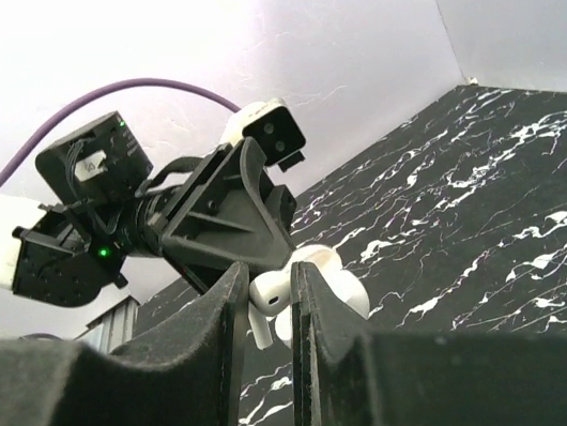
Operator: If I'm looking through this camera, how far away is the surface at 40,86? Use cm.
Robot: 61.8cm
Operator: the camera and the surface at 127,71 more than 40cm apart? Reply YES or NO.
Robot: YES
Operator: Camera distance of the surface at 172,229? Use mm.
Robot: 252mm
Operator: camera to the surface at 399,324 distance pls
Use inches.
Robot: 15.6in
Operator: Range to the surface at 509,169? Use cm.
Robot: 49.7cm
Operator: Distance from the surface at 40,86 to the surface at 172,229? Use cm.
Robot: 50.4cm
